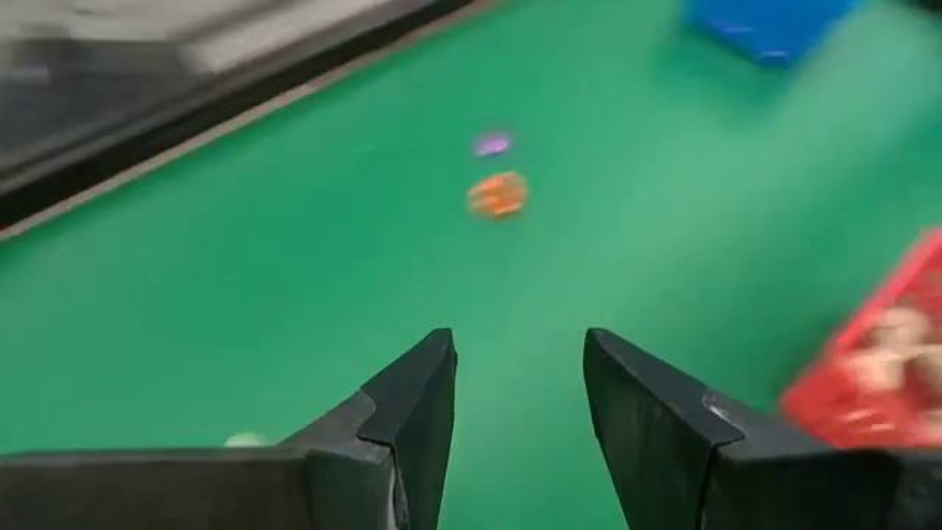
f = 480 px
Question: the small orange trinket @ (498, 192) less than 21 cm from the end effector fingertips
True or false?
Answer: true

